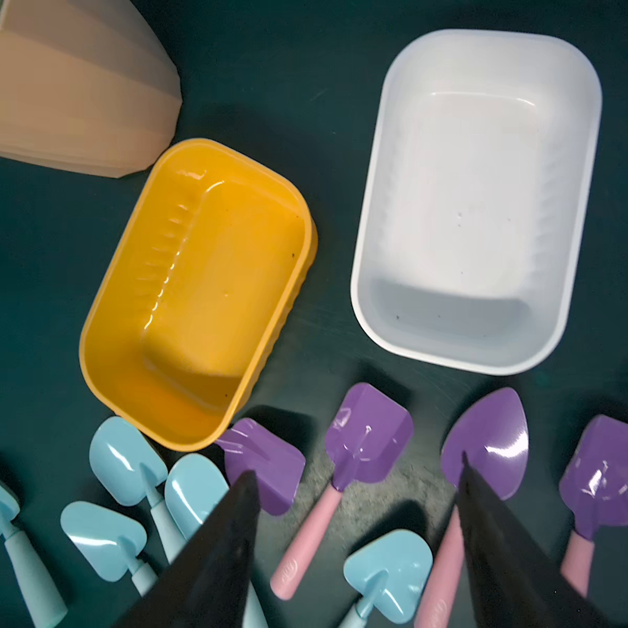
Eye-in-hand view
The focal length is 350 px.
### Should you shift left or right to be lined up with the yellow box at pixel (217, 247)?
Left.

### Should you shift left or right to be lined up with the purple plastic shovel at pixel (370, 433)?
Right.

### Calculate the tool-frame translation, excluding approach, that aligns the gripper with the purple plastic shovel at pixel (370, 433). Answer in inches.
0.6 in to the right / 6.7 in down.

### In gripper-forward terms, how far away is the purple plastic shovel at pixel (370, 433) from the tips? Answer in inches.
Approximately 7.3 in.

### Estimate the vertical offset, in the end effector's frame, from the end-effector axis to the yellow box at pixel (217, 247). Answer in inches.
1.3 in down.

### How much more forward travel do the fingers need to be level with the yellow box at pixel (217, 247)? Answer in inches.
Approximately 11.4 in.

